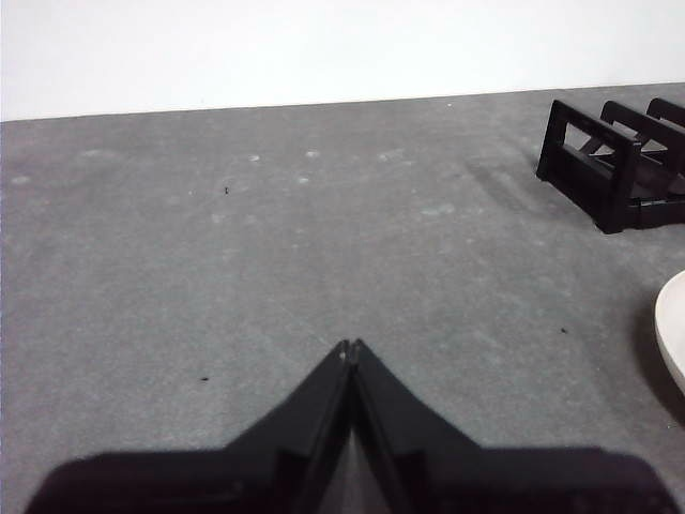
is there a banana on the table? no, there's no banana
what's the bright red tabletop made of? can't tell, but it's grey, not red
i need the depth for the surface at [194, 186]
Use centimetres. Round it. 49
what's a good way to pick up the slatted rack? grip one of its top bars from above and lift it straight up.
